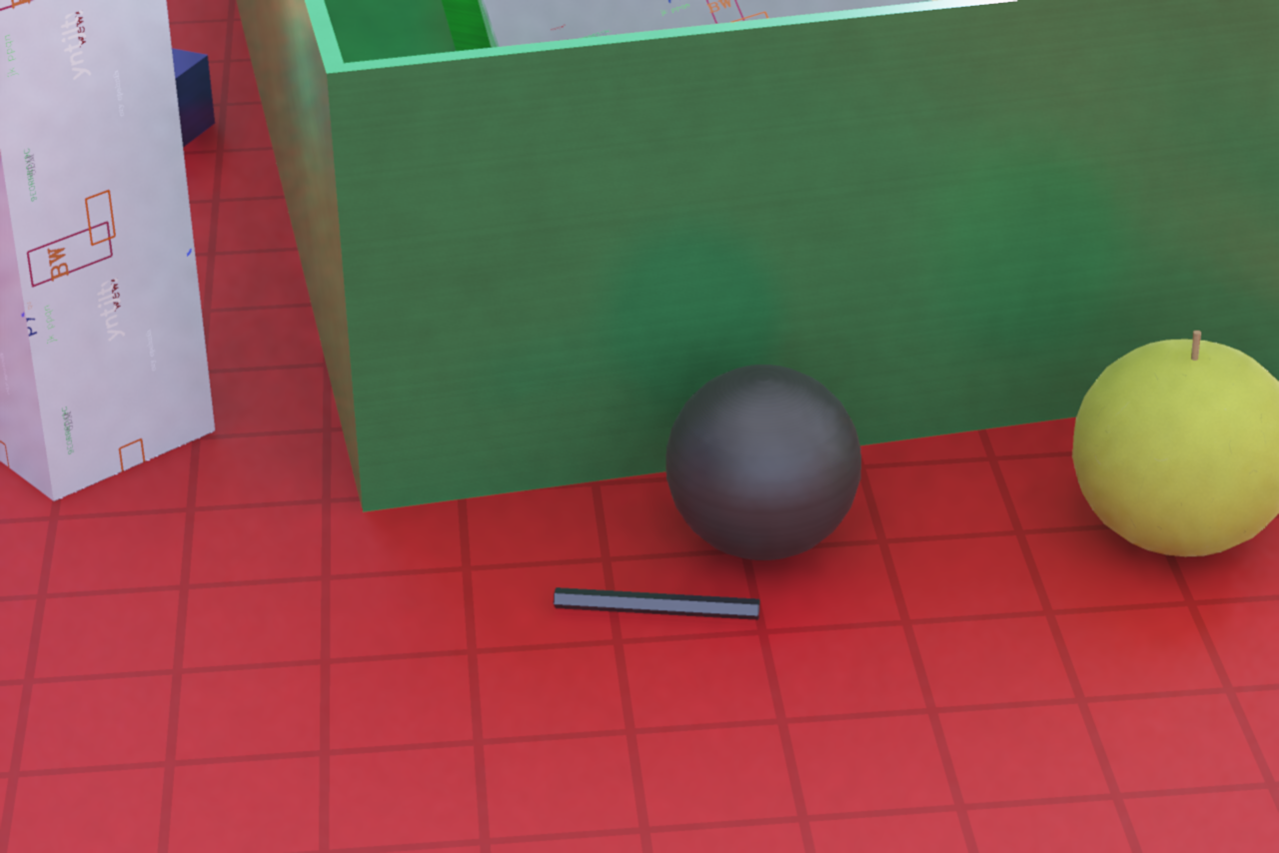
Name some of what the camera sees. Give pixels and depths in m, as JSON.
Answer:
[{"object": "ball", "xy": [763, 462], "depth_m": 0.924}]

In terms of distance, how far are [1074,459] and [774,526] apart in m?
0.11

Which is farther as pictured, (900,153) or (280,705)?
(900,153)

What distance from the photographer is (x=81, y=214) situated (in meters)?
0.96

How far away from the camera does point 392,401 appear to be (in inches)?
38.40

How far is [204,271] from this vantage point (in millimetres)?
1150

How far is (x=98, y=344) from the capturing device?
0.99 metres

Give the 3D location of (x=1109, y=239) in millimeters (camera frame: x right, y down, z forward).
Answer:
(168, -67, 1005)

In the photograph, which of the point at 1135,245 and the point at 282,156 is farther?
the point at 282,156

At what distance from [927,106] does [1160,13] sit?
86 mm

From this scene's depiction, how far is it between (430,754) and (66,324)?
0.22 meters

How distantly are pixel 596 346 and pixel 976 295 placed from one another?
5.48 inches

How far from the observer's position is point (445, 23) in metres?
1.35

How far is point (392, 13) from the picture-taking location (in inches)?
53.64

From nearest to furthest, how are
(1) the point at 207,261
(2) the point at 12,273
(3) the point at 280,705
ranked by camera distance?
1. (3) the point at 280,705
2. (2) the point at 12,273
3. (1) the point at 207,261

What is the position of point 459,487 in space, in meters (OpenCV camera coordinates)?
(-0.064, 0.022, 1.000)

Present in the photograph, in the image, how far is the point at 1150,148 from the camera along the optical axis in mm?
989

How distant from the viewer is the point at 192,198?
1.21 metres
